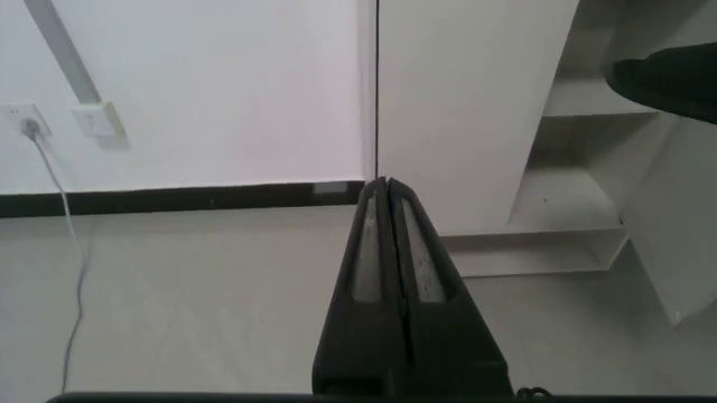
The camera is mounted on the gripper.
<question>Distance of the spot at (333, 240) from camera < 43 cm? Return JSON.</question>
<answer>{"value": false}</answer>
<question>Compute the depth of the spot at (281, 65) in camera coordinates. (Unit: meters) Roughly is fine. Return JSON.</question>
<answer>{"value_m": 0.65}</answer>
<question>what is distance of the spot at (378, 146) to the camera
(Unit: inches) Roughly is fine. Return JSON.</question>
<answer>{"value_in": 19}</answer>
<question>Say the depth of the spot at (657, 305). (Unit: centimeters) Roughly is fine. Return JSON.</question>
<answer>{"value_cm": 66}</answer>
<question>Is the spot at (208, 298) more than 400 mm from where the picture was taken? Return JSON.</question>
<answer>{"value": true}</answer>
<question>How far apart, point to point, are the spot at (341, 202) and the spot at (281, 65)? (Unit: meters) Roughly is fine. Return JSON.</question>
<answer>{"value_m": 0.32}</answer>
